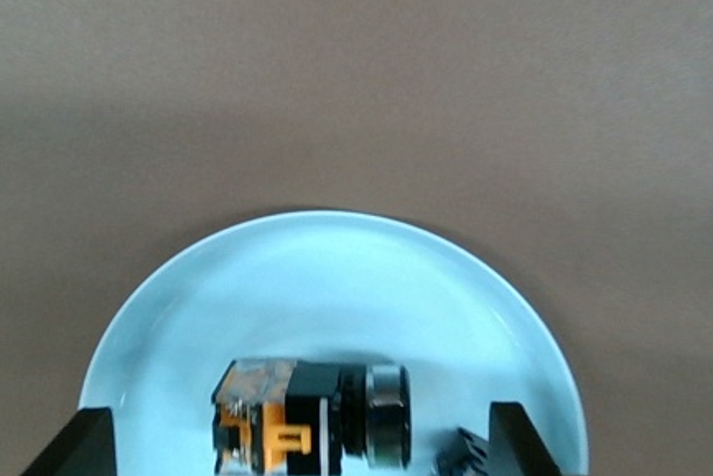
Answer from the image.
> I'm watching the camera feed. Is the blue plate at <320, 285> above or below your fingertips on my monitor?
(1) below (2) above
(2) above
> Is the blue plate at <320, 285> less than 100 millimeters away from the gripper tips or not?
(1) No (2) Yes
(2) Yes
